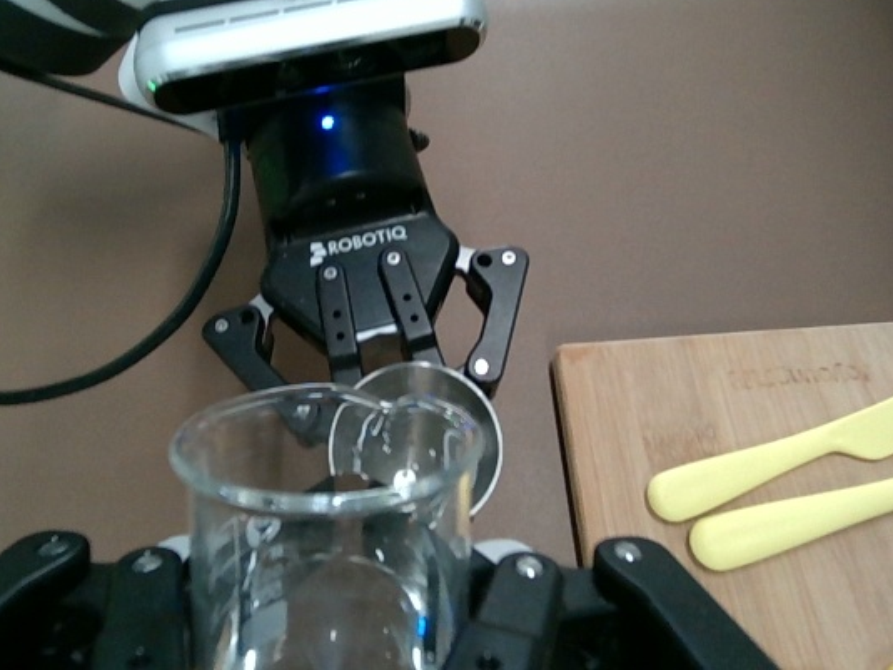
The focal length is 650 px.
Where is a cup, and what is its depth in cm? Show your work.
Position in the image: (331, 548)
Edge pixels: (191, 527), (468, 527)
Size in pixels = 468 − 191 = 277 px
True size ≈ 4.7 cm
Distance from the camera = focal length × true size ÷ size in pixels = 650 × 4.7 ÷ 277 = 11.0 cm
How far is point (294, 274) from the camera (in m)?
0.237
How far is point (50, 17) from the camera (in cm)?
22.8
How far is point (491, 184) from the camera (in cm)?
42.1
